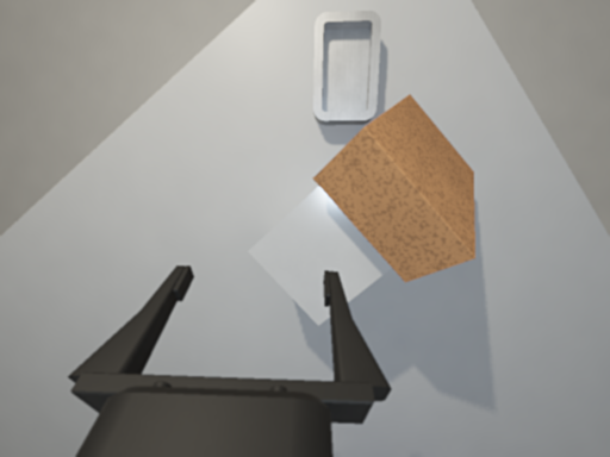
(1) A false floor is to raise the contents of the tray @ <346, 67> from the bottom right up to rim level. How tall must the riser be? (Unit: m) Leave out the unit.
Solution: 0.013
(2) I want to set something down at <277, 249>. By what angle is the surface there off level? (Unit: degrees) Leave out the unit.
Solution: 0
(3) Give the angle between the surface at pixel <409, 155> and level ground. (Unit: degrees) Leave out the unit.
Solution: 56
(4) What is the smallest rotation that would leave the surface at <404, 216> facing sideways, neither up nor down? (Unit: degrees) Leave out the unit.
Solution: 56
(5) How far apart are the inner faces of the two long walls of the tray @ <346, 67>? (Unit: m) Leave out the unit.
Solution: 0.047
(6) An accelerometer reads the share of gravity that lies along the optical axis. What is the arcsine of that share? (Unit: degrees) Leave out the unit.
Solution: 79
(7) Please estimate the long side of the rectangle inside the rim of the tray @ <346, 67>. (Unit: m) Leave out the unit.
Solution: 0.083
